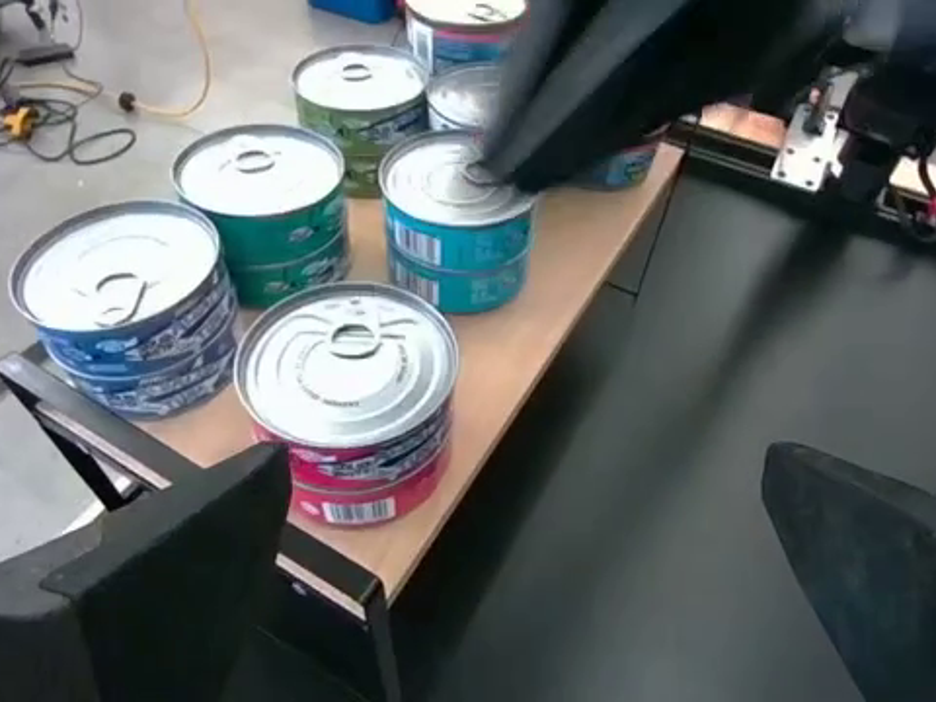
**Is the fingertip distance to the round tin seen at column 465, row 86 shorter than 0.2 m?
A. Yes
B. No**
B

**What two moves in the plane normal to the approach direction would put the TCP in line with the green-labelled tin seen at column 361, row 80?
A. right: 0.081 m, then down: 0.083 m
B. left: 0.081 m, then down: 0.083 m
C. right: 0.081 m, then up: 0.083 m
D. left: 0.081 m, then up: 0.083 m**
D

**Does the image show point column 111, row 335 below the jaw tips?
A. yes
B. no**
B

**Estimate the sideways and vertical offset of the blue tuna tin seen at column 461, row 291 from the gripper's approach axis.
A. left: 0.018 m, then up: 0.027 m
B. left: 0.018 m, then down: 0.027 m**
B

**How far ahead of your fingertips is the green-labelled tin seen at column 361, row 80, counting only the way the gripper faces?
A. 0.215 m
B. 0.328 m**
B

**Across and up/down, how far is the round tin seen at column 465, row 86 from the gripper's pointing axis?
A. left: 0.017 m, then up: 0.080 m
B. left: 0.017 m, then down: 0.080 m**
A

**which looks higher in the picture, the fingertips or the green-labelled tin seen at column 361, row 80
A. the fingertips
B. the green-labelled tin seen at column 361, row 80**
B

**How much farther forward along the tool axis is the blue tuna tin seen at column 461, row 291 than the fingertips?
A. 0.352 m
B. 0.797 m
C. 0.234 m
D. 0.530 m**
C

